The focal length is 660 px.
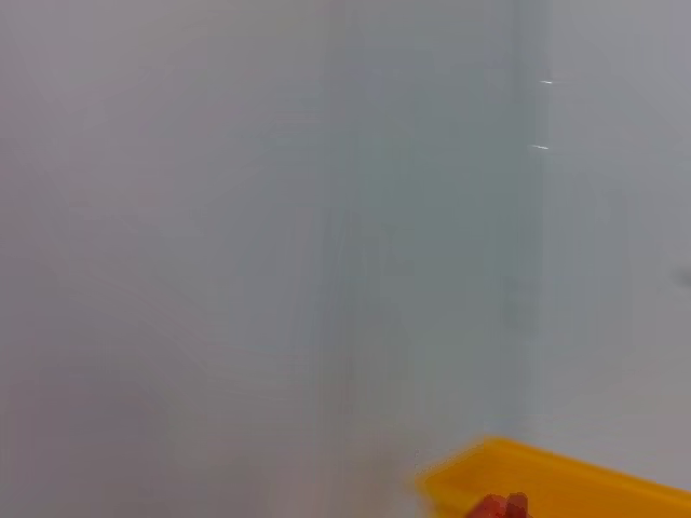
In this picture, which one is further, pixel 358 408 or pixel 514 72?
pixel 514 72

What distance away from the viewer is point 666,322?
0.810m

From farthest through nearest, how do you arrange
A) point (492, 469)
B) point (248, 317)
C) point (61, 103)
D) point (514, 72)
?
point (514, 72), point (492, 469), point (248, 317), point (61, 103)

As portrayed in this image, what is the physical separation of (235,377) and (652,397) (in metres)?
0.590

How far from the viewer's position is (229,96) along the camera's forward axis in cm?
44.0

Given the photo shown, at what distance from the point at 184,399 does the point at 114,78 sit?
0.206m

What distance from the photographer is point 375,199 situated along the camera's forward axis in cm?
57.2

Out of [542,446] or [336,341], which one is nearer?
[336,341]

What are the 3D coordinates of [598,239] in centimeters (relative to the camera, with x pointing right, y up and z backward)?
(33.4, 2.9, -85.1)

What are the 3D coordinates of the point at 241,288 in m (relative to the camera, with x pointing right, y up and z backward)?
(-0.068, -0.019, -0.462)

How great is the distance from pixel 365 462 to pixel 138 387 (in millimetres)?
261

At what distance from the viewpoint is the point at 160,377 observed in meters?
0.420

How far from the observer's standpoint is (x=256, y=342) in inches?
18.83

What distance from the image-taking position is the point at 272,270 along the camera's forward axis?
48.4cm

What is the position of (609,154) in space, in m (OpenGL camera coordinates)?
(0.342, 0.135, -0.837)

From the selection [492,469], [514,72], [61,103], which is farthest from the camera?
[514,72]

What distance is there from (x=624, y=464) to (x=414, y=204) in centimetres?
48.2

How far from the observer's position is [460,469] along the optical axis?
51.4cm

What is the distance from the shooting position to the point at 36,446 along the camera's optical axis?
14.31 inches

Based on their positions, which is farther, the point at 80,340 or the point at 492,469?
the point at 492,469

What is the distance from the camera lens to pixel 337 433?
0.561 meters

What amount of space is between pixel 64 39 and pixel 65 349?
169 mm

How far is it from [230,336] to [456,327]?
325 mm
